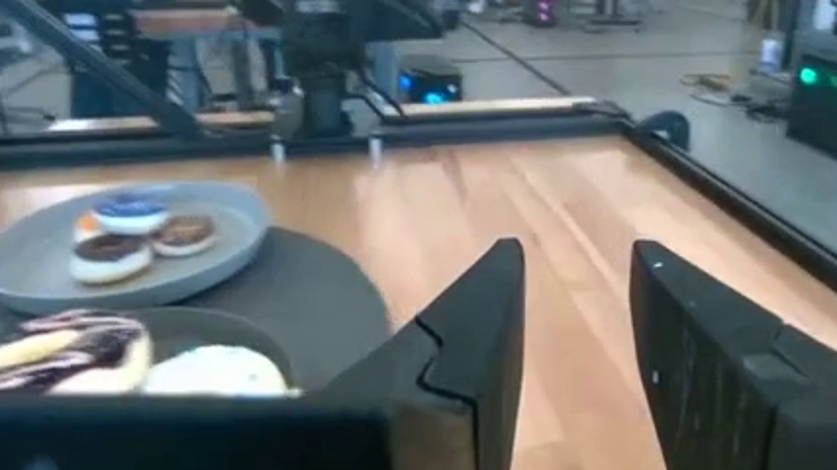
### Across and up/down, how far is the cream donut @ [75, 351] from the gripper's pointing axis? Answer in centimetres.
Shift 19.8cm to the left and 10.8cm down.

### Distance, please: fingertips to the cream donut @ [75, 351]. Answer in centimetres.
I'd put it at 26.0cm.

